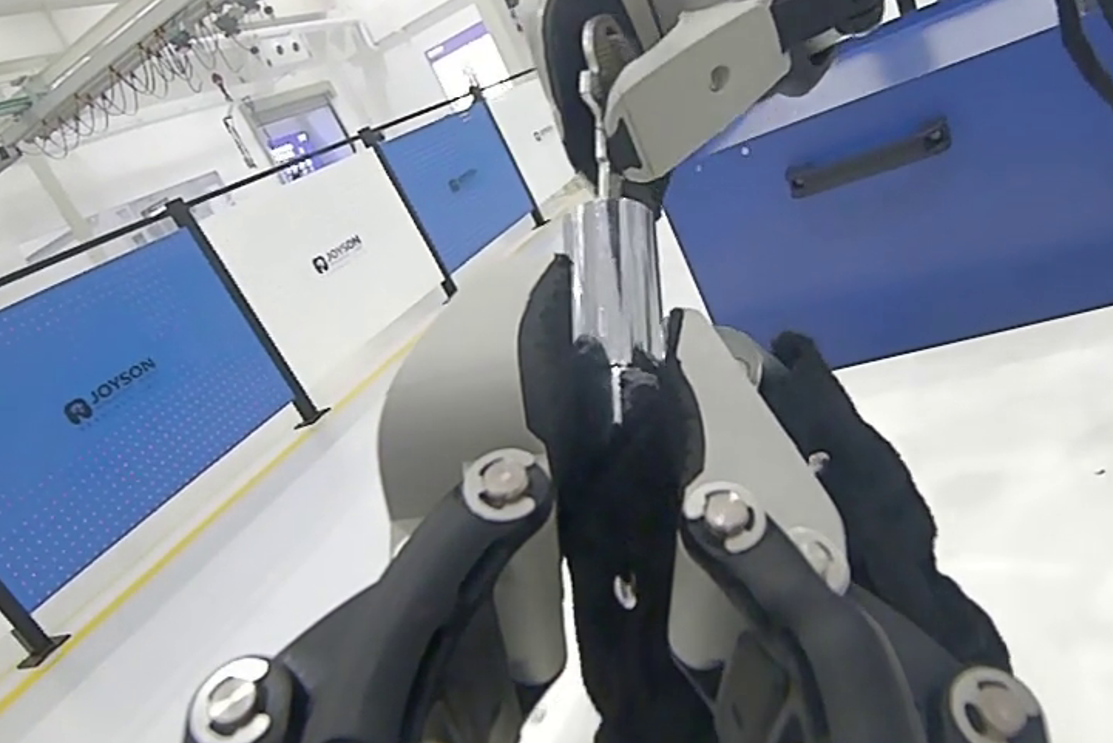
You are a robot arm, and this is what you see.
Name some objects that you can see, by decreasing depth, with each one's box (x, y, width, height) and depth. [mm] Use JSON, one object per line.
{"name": "white barrier panel", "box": [488, 79, 86, 123], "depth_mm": 6279}
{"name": "blue barrier panel", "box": [381, 99, 148, 174], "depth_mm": 5133}
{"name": "white barrier panel", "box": [202, 151, 238, 238], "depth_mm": 4123}

